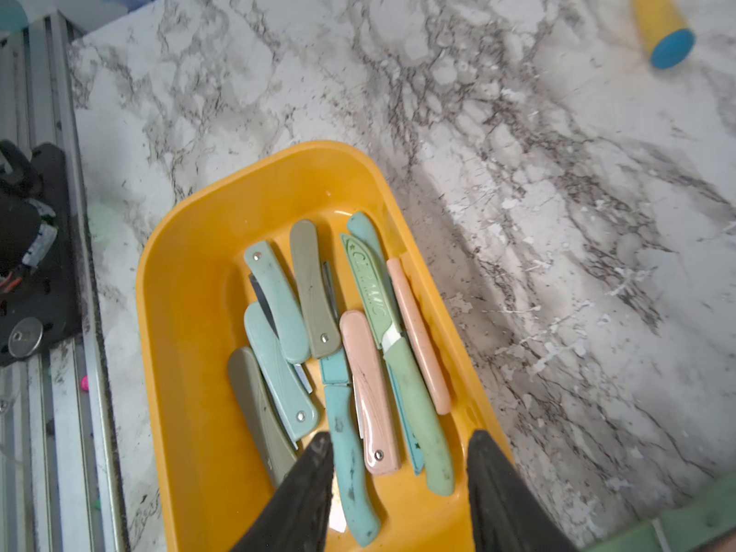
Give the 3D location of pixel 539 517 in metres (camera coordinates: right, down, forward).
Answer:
(0.035, 0.046, 0.061)

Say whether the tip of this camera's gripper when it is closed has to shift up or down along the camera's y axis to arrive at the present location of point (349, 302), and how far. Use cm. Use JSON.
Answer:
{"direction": "up", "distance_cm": 3.2}

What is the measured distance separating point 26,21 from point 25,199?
0.290 metres

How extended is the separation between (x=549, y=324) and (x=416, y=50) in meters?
0.263

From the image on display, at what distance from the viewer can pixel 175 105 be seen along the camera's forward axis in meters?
0.338

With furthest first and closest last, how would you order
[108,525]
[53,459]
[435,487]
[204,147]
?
[204,147] → [53,459] → [108,525] → [435,487]

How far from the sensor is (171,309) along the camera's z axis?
0.212 m

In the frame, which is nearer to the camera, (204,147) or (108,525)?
(108,525)

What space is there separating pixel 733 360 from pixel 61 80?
0.671m

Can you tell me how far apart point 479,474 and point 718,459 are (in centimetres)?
20.1

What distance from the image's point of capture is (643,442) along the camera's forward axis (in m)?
0.176

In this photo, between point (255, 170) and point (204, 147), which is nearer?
point (255, 170)

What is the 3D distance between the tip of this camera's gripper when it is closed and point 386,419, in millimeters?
107

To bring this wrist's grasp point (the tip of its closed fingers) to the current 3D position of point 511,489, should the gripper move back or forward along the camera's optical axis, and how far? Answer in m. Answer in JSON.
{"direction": "back", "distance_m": 0.027}

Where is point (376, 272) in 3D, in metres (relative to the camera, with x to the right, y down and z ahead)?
(0.007, -0.003, 0.221)

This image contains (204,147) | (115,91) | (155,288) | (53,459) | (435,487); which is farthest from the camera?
(115,91)

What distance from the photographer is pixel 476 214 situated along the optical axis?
23.7cm

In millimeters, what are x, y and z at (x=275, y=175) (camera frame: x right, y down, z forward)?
(-62, -65, 218)

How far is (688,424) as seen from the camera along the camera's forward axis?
17.3cm

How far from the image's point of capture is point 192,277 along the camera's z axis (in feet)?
0.760

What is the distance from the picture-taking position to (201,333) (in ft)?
0.738

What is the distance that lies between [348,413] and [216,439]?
8.0 cm

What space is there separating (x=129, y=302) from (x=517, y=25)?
0.421m

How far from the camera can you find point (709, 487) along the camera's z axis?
0.535ft

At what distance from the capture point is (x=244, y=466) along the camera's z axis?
204 mm

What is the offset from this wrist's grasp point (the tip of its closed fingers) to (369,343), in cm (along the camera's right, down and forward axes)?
(-0.7, -0.8, 11.6)

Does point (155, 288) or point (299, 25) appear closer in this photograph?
point (155, 288)
